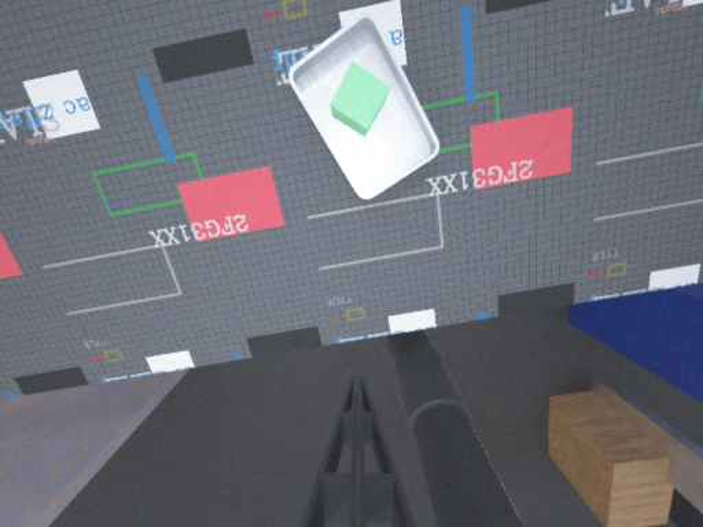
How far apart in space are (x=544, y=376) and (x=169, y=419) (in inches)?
79.38

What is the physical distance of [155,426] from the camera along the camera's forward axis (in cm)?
145.8

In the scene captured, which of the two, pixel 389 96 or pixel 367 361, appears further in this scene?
pixel 367 361

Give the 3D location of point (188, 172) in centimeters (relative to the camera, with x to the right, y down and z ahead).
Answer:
(-17.9, -10.1, 29.3)

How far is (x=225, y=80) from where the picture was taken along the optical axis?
0.27 m

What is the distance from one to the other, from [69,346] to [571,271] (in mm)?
649

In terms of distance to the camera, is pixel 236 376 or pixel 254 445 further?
pixel 254 445

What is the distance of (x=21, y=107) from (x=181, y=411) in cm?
160.7

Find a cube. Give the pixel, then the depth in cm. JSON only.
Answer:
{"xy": [359, 99], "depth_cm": 23.7}

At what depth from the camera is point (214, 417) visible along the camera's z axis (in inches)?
56.93

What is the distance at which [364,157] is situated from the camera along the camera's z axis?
287 mm

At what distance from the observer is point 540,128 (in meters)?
0.28

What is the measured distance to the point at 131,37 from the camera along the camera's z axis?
260 millimetres

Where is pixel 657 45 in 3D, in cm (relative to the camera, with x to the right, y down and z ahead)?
(30.4, -21.7, 26.4)

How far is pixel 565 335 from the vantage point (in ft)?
4.35

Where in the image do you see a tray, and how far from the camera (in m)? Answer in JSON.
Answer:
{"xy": [394, 122], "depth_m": 0.278}

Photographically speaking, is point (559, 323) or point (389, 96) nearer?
point (389, 96)

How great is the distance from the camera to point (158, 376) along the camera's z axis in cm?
104.5

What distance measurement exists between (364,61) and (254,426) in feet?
5.62
